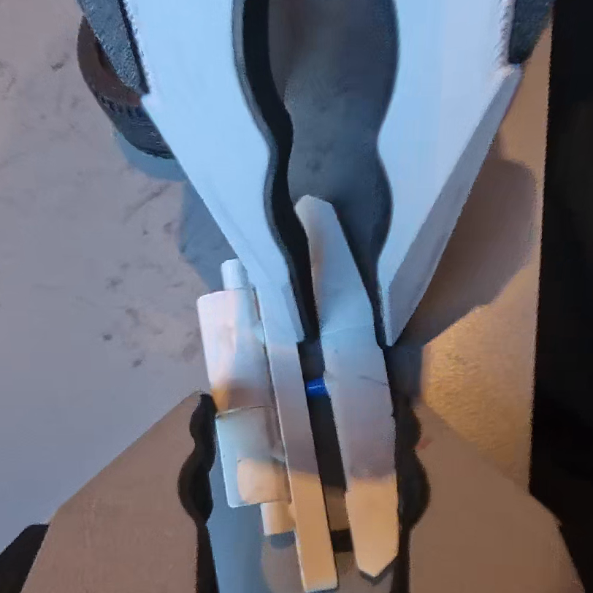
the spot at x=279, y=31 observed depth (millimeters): 200
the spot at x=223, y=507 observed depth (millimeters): 150
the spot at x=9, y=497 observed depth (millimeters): 160
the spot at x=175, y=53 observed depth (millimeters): 122
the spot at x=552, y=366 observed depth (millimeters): 267
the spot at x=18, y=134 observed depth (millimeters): 203
